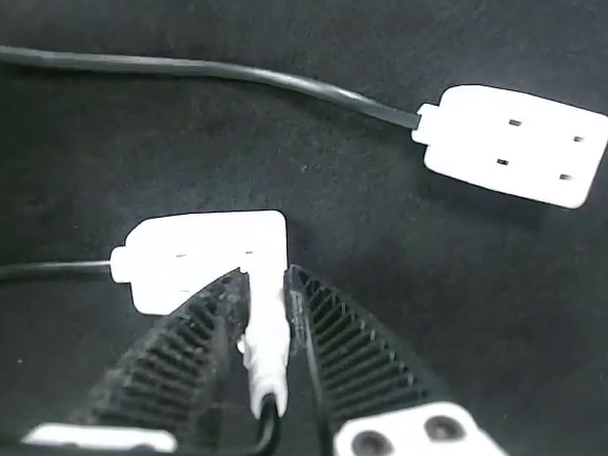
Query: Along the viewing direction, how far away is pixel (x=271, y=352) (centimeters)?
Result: 11.8 cm.
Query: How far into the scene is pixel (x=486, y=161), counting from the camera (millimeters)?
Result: 150 mm.
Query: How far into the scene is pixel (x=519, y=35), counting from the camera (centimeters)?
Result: 15.7 cm.
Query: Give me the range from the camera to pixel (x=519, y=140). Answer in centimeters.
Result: 14.7 cm.
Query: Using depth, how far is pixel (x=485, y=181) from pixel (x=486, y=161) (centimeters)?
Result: 0.6 cm.
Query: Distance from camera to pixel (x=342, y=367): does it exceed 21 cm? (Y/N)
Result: N.
